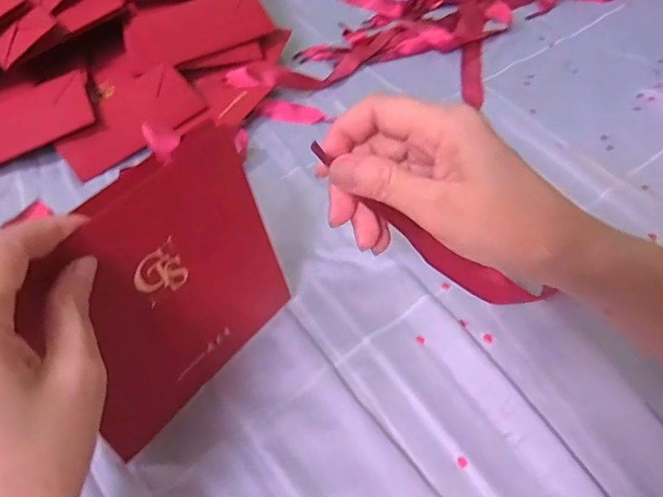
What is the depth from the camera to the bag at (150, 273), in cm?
26.9
